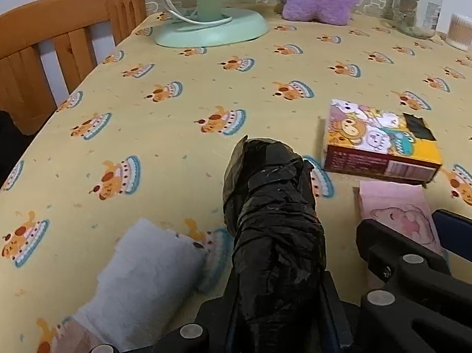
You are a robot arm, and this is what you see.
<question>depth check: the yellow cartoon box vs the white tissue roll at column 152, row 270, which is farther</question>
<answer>The yellow cartoon box.</answer>
